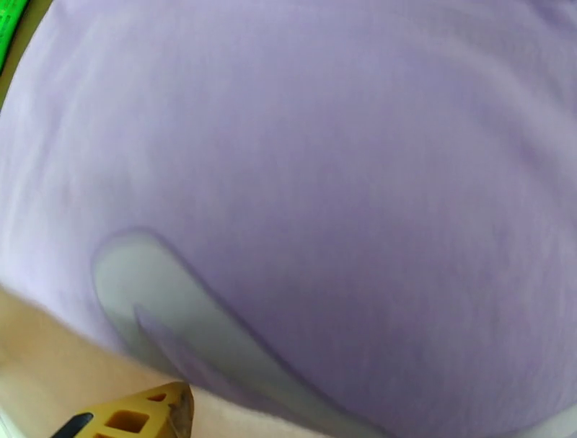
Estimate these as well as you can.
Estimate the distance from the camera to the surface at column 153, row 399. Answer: I'd say 7.2cm.
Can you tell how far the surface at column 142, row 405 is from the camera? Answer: The camera is 6.8cm from the surface at column 142, row 405.
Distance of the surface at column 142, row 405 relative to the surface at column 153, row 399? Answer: Close to 0.5cm.
